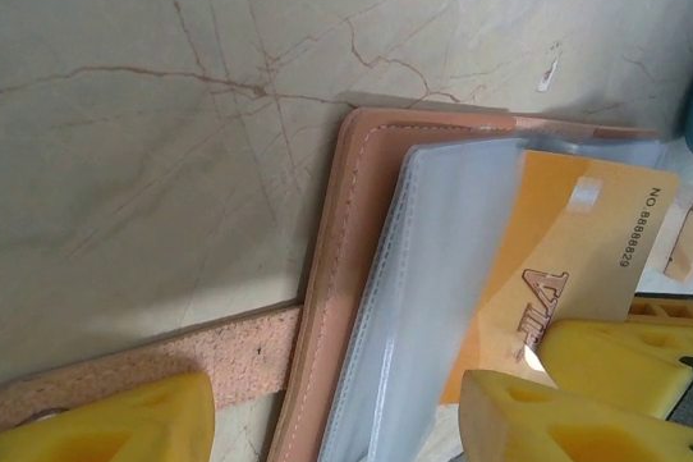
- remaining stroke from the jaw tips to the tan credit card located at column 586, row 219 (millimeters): 56
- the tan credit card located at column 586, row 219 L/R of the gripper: right
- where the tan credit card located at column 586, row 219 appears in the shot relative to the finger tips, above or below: above
